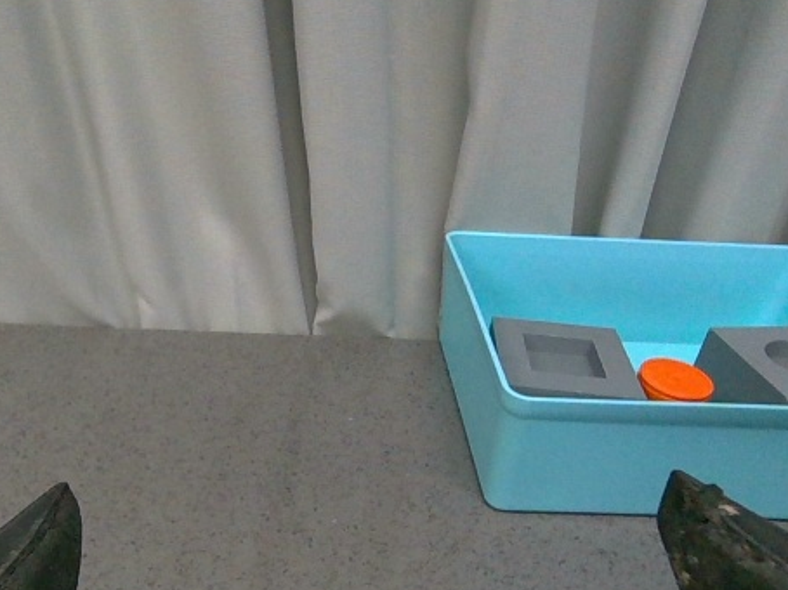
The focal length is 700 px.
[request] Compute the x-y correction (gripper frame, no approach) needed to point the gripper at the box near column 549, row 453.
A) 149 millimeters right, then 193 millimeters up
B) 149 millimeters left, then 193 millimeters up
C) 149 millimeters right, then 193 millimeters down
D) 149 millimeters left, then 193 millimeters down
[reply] C)
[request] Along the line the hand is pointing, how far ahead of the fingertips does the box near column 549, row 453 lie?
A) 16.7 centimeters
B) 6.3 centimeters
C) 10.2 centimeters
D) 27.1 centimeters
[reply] D)
